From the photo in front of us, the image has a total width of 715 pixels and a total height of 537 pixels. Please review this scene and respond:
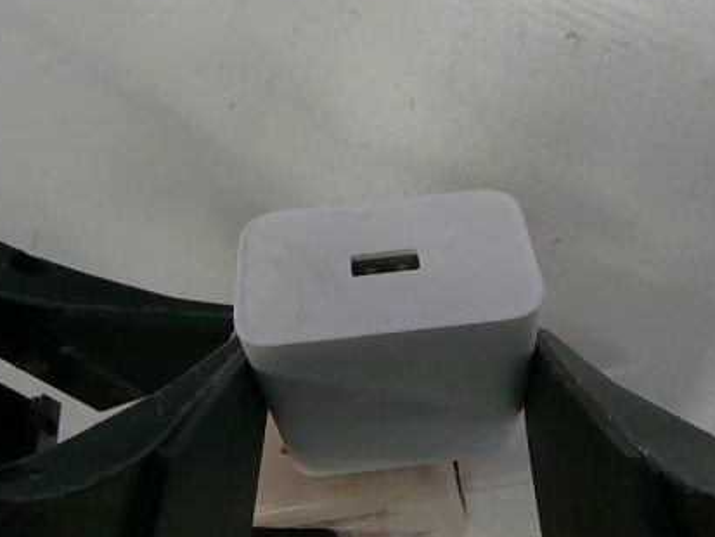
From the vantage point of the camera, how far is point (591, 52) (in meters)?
0.219

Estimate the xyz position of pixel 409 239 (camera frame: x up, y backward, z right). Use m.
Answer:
(0.005, -0.126, 0.010)

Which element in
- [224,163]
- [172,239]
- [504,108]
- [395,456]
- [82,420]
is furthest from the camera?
[82,420]

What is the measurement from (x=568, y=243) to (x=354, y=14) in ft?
0.404

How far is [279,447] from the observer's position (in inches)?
6.51

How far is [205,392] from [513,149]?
16.8 cm

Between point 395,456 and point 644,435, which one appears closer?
point 644,435

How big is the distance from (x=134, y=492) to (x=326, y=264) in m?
0.059

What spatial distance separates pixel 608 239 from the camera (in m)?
0.227

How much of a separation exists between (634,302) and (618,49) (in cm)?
8.4

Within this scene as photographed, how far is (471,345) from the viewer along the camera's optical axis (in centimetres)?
12.0

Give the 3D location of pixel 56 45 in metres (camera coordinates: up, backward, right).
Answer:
(0.121, -0.378, -0.164)

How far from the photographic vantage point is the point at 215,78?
31.6cm

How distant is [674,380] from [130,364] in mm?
174

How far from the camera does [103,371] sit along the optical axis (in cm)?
20.6

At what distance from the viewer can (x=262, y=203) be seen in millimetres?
313

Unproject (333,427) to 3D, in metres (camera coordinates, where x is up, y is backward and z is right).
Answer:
(-0.032, -0.140, -0.005)

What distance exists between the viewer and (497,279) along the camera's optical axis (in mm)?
119

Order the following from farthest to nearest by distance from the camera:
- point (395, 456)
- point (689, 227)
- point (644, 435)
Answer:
1. point (689, 227)
2. point (395, 456)
3. point (644, 435)

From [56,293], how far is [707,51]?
0.199 m

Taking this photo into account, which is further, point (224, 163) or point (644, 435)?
point (224, 163)

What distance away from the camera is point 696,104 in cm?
20.3

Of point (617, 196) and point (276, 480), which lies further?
point (617, 196)
